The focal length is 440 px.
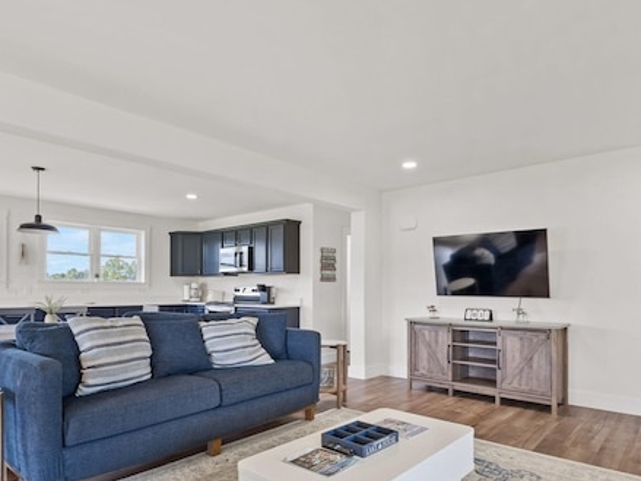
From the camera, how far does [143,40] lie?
7.71 feet

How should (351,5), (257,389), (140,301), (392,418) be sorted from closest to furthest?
(351,5)
(392,418)
(257,389)
(140,301)

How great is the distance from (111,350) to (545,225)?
13.3 feet

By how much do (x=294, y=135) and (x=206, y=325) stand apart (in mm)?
1692

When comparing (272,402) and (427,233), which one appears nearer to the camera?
(272,402)

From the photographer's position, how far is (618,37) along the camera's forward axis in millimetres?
2262

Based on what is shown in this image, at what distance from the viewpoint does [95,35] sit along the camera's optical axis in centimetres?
231

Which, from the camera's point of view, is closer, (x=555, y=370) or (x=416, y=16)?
(x=416, y=16)

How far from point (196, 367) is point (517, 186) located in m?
3.64

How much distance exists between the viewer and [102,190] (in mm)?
5758

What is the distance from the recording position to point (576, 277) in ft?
13.8

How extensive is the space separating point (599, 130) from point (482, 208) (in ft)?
4.85

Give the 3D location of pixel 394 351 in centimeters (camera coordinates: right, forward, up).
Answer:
(96, 549, -143)

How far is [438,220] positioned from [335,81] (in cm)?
286

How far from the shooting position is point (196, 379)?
2.83 metres

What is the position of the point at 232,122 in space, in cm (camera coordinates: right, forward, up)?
(-66, 343, 88)

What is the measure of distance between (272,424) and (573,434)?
7.61 feet

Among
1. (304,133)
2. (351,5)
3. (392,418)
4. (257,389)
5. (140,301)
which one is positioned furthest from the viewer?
(140,301)

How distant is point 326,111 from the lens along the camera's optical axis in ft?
10.6

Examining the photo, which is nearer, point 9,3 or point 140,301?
point 9,3

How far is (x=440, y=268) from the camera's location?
4.92 m

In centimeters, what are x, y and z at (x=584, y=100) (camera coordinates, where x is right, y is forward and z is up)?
(175, 299, 91)

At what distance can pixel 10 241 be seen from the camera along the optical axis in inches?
241
